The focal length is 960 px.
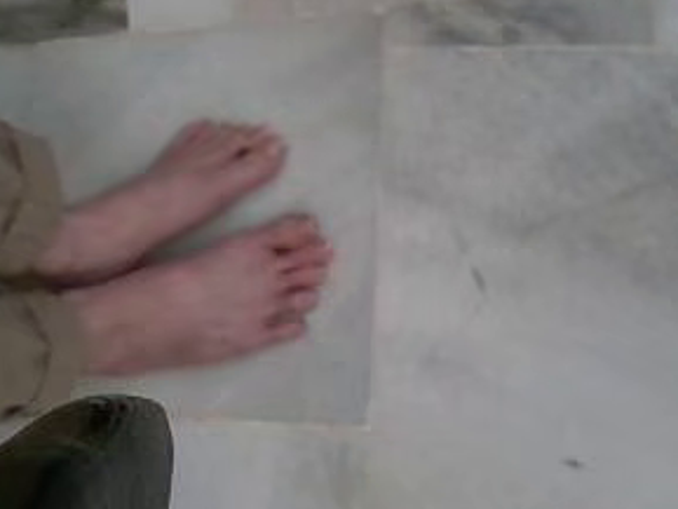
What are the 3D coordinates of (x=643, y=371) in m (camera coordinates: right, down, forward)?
(0.209, 0.080, 0.637)

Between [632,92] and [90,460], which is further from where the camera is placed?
[632,92]

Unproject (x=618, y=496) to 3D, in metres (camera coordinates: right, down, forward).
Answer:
(0.192, 0.166, 0.630)

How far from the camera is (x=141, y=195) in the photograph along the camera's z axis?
0.747 meters

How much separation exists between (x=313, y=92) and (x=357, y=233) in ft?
0.399

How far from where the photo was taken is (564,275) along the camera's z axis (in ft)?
2.193

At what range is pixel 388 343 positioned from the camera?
711 mm

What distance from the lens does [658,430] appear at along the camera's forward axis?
62.7 cm

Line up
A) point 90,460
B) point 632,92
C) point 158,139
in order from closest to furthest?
1. point 90,460
2. point 632,92
3. point 158,139

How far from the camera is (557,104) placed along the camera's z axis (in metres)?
0.690

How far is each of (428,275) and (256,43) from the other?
24.6 centimetres

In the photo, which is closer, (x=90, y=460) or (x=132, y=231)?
(x=90, y=460)

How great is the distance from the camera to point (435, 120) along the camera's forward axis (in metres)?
0.724

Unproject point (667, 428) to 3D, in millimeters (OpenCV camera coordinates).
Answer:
(223, 117, 625)

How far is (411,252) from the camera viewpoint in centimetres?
71.4

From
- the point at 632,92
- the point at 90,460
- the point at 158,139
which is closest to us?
the point at 90,460

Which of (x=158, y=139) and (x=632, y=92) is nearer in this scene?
(x=632, y=92)

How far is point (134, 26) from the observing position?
84.7 cm

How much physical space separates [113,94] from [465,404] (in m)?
0.411

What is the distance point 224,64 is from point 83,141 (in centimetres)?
14.8

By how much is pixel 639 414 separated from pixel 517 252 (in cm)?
14.4

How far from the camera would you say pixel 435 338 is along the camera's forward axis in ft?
2.288

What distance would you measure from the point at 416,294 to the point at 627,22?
0.801 feet
